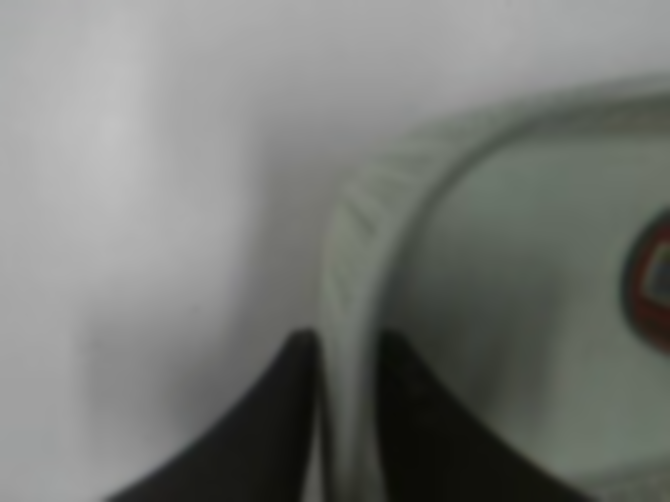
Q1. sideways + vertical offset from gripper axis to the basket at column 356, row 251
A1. right 3 millimeters, up 13 millimeters

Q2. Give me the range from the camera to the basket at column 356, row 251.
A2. about 157 millimeters

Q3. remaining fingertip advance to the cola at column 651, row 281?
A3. about 55 millimeters

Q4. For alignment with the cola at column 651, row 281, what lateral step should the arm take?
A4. right 101 millimeters

